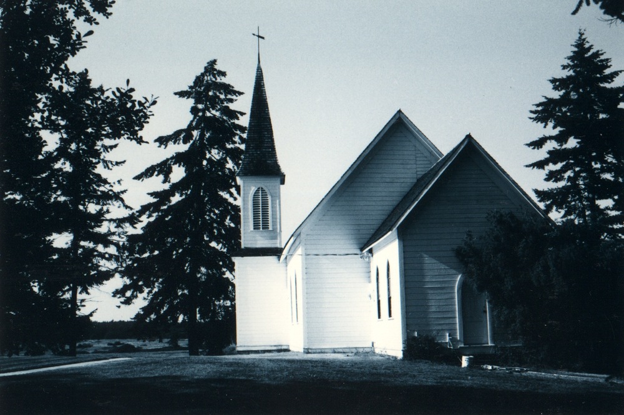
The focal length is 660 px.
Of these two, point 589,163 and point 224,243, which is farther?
point 224,243

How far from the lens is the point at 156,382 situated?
12766 mm

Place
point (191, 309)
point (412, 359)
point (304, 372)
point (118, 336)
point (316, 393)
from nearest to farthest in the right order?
point (316, 393) → point (304, 372) → point (412, 359) → point (191, 309) → point (118, 336)

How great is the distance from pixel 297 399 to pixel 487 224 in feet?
39.6

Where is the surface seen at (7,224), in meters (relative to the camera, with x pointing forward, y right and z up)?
(11.59, -5.38, -0.30)

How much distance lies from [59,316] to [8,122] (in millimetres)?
8516

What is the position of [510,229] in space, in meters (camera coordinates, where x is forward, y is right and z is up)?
(17.97, 5.43, -0.61)

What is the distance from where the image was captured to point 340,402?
11.0 m

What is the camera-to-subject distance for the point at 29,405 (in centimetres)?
1056

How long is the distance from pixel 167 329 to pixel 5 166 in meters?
27.0

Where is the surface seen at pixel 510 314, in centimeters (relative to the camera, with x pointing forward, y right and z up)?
(1766, 534, -288)

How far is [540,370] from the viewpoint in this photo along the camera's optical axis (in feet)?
55.7

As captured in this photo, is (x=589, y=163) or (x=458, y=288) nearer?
(x=458, y=288)

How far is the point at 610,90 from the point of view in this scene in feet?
87.9

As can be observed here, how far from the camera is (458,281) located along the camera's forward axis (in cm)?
2064

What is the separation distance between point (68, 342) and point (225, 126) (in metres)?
15.3

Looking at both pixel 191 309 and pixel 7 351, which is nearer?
pixel 7 351

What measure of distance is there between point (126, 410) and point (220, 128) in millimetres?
29668

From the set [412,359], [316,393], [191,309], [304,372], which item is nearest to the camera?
[316,393]

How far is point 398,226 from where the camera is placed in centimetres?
2038

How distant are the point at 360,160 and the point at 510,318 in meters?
9.64

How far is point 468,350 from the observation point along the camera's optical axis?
66.2ft

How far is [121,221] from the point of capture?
129ft
